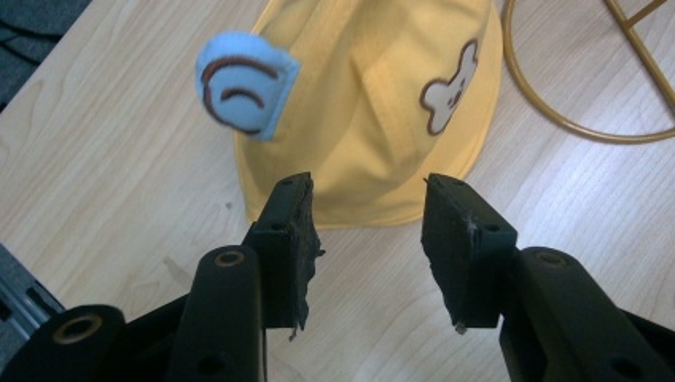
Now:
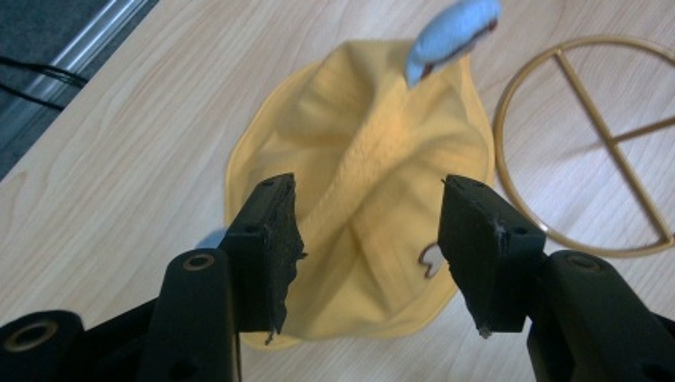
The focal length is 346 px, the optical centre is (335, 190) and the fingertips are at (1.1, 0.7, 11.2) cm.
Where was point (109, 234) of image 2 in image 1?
[122, 135]
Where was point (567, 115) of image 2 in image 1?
[580, 2]
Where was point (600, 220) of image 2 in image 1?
[614, 107]
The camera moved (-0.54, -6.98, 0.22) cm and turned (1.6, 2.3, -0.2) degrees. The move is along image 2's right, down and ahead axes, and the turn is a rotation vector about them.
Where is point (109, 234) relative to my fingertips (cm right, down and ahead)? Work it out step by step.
Match in image 1: (122, 135)
Lens distortion: small
Corrected for the turn = (122, 135) rotated by (-1.6, -2.3, 0.2) degrees = (103, 143)
Parallax in y = 143 - 234 = -91 px
Pixels from centre = 143 - 190 = -47 px
Depth = (focal length · move down - pixels from centre · move ahead) / parallax = (346 · (-6.98) - (-47) · 0.22) / (-91) = (-2415.08 - (-10.34)) / (-91) = -2404.74 / (-91) = 26.4 cm
Right of the camera ≈ -17.5 cm
Down from the camera ≈ 3.4 cm
Offset = (right, down, depth) - fingertips = (-17.5, 3.4, 26.4) - (1.1, 0.7, 11.2) = (-18.6, 2.7, 15.2) cm
Would the fingertips close on that exact spot? no
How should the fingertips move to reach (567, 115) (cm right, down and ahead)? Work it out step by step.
Match in image 1: (580, 2)
Lens distortion: small
Corrected for the turn = (580, 2) rotated by (-1.6, -2.3, 0.2) degrees = (557, 20)
Parallax in y = 20 - 115 = -95 px
Pixels from centre = 20 - 190 = -170 px
Depth = (focal length · move down - pixels from centre · move ahead) / parallax = (346 · (-6.98) - (-170) · 0.22) / (-95) = (-2415.08 - (-37.4)) / (-95) = -2377.68 / (-95) = 25.0 cm
Right of the camera ≈ 16.9 cm
Down from the camera ≈ -5.5 cm
Offset = (right, down, depth) - fingertips = (16.9, -5.5, 25.0) - (1.1, 0.7, 11.2) = (15.8, -6.2, 13.8) cm
Would the fingertips close on that exact spot? no
